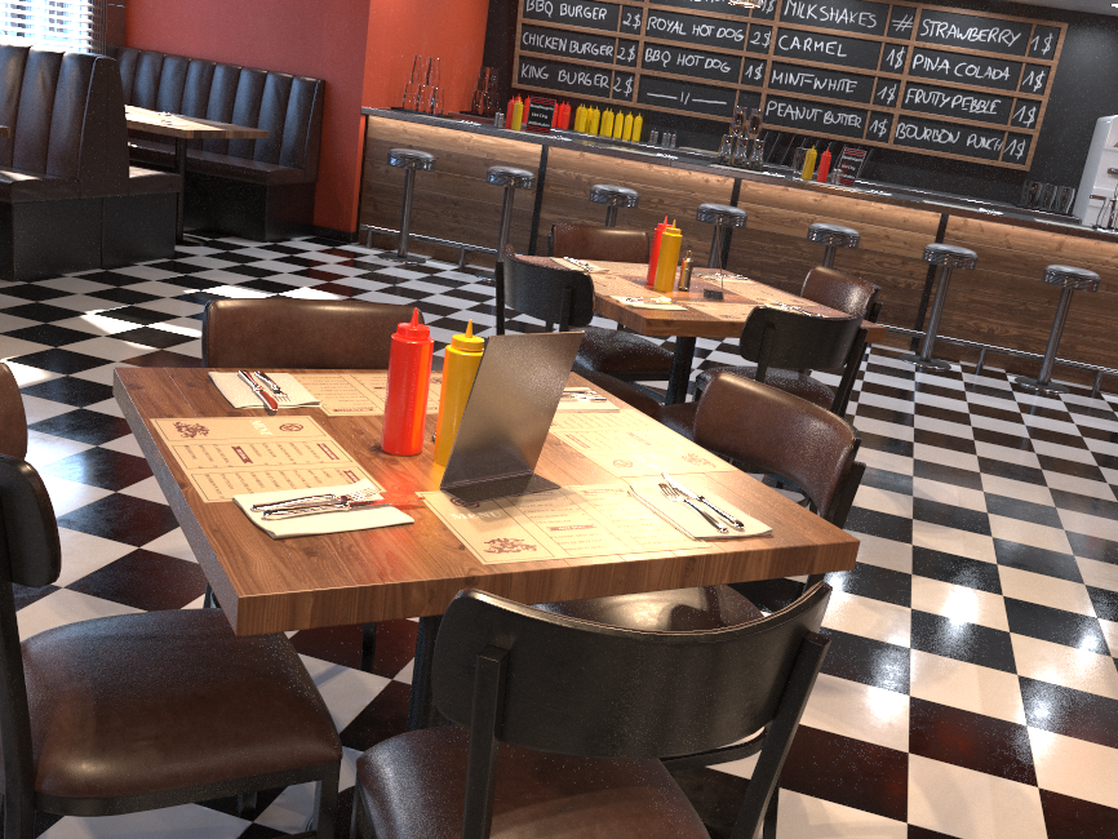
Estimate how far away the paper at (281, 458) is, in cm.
176.0
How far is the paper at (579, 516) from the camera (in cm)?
168.9
